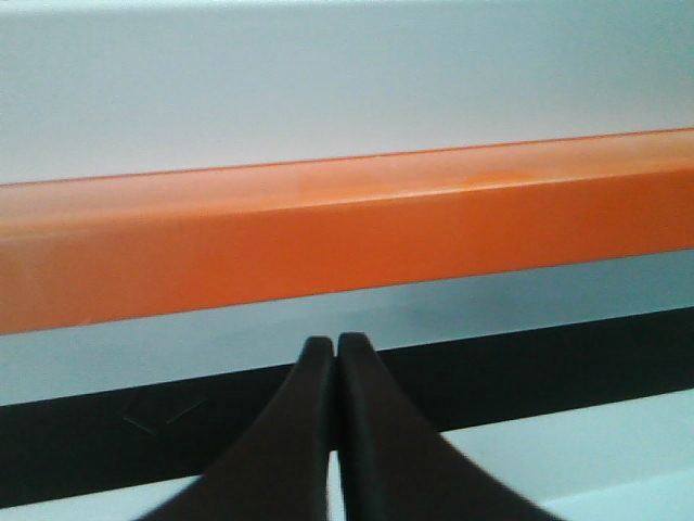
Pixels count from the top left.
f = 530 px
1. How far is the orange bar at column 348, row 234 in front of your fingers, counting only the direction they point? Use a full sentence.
Looking down the gripper's axis, the fingertips are behind the orange bar at column 348, row 234 by 1.0 cm.
